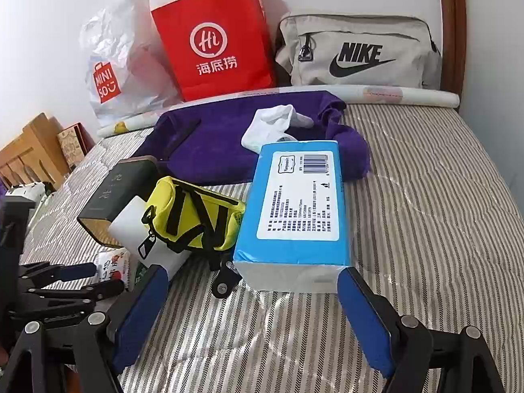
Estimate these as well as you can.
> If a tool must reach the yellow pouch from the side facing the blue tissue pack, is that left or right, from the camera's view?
right
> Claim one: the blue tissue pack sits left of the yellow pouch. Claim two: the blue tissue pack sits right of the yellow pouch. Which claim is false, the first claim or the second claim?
the first claim
